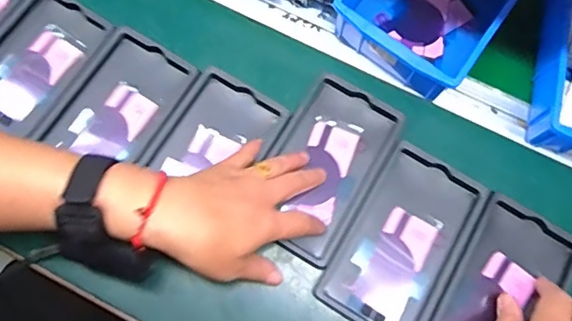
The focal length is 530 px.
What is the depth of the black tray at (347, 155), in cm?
48.4
